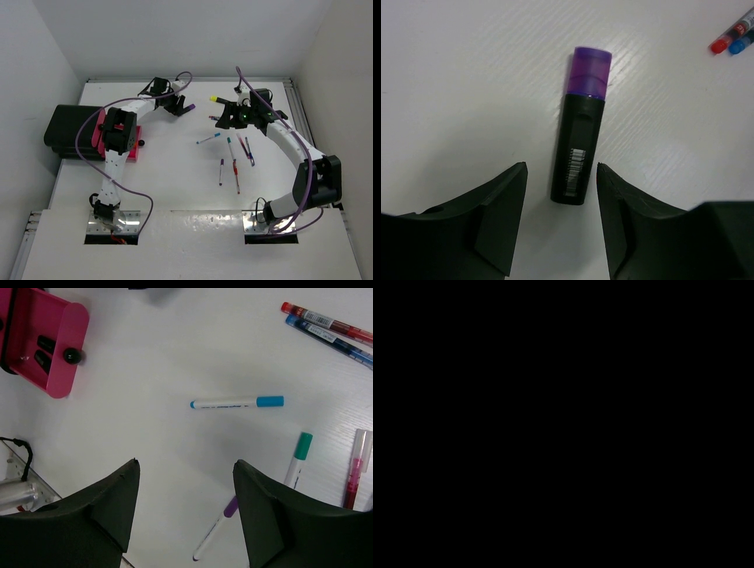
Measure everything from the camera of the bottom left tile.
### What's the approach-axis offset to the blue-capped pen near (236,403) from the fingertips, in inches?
5.4 inches

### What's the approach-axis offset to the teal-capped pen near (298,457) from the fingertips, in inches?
2.6 inches

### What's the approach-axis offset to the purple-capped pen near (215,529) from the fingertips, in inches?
0.9 inches

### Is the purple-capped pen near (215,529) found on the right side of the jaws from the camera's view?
yes

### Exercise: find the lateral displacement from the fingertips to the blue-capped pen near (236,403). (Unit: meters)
0.062 meters right

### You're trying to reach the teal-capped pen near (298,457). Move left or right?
right

